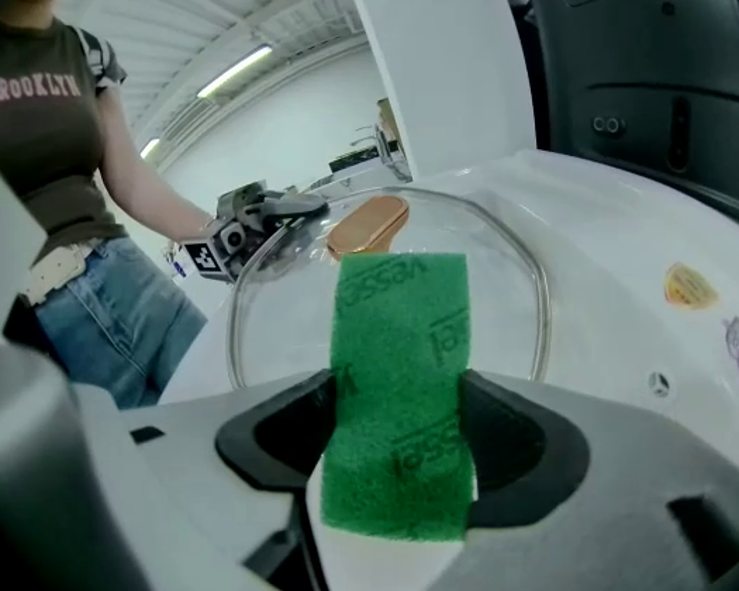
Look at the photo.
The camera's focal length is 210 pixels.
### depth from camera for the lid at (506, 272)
It's 18.9 cm away.

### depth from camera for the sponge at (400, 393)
It's 10.5 cm away.

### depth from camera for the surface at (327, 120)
It's 274.9 cm away.

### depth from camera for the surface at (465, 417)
It's 9.4 cm away.

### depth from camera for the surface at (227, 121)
It's 257.8 cm away.

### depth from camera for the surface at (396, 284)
It's 10.7 cm away.

